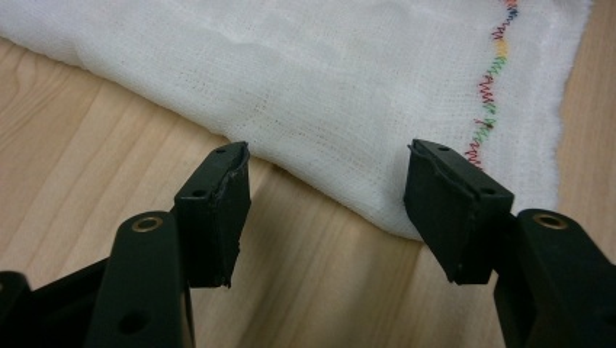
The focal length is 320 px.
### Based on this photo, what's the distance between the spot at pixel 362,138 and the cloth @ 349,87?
0.027 m

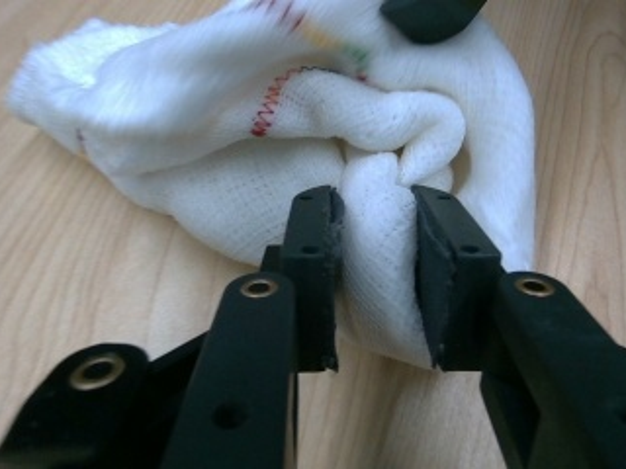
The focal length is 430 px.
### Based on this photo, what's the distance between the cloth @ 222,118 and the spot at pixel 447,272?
0.056 m

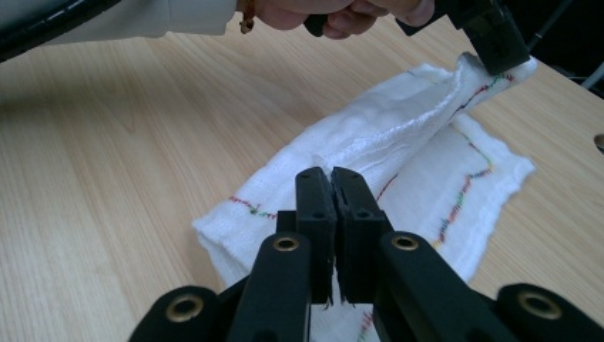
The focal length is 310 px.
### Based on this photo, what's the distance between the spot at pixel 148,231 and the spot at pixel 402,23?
0.202 m

